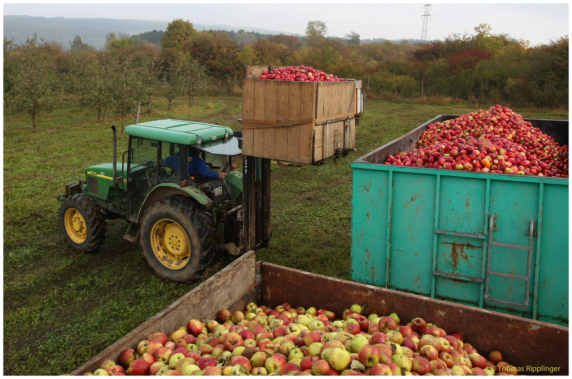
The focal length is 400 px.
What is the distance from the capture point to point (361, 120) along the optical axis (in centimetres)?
2161

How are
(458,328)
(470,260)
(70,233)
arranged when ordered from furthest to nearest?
1. (70,233)
2. (470,260)
3. (458,328)

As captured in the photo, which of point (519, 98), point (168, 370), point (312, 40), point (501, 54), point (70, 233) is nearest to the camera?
point (168, 370)

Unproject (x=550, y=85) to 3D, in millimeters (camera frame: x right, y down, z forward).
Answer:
(16644, -6541, 25406)

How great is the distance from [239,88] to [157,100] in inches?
283

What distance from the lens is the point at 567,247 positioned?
390cm

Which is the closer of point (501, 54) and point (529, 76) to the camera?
point (529, 76)

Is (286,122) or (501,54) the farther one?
(501,54)

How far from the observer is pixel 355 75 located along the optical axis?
119ft

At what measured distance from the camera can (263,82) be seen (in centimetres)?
470

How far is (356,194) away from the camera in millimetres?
4797

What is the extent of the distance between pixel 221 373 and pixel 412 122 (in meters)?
19.9

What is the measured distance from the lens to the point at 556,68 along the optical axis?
25.9m

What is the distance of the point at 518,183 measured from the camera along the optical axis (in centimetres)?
401

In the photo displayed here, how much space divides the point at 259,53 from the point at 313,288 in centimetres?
4226

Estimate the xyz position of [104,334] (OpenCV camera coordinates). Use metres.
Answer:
(-2.05, 1.64, 4.55)

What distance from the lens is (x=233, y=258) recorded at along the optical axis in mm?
6379

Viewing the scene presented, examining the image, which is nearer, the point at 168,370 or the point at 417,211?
the point at 168,370

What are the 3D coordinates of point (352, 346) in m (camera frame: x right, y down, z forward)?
(0.51, 1.19, 3.07)

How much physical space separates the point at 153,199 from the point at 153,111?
1983 cm

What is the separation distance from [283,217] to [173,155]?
3.11 metres

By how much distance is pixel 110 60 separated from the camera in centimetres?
3288

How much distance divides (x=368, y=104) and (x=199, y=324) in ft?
92.9
